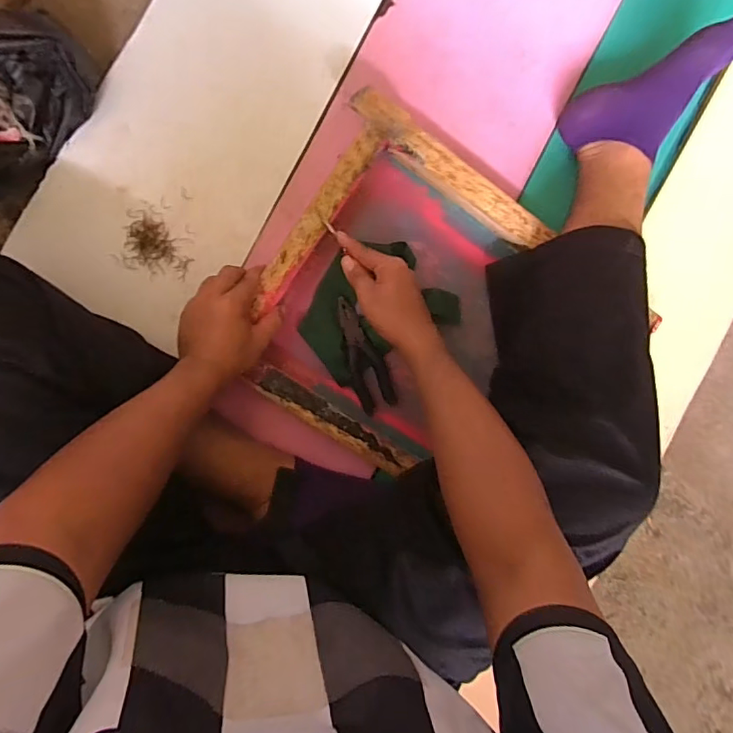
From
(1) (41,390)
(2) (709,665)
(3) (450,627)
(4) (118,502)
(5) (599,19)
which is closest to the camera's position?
(4) (118,502)

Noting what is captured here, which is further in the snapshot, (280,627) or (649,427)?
(649,427)

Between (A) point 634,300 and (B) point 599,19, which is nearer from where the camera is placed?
(A) point 634,300

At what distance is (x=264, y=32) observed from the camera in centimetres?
61.0

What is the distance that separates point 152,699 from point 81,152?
56.3cm

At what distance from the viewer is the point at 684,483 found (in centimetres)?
73.6

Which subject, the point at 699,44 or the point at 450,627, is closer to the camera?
the point at 450,627

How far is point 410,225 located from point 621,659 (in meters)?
0.514

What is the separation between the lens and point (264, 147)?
623mm

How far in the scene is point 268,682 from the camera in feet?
1.142

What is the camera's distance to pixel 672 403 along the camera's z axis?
2.389 feet

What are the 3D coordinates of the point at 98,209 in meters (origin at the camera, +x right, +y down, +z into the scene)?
(-0.313, -0.184, 0.594)

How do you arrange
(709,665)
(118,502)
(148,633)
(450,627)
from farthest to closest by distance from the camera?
(709,665) → (450,627) → (118,502) → (148,633)

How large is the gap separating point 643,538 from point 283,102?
0.767 m

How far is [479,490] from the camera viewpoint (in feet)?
1.468

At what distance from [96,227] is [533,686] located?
24.49 inches

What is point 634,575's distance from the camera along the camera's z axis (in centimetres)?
73.3

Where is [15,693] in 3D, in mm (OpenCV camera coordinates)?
(-167, 155, 242)

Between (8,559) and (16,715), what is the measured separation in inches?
3.77

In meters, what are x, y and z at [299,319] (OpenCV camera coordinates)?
(-0.085, -0.059, 0.642)

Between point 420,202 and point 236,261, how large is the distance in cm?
24.5

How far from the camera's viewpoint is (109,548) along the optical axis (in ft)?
1.223

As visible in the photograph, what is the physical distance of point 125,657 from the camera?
30.2cm
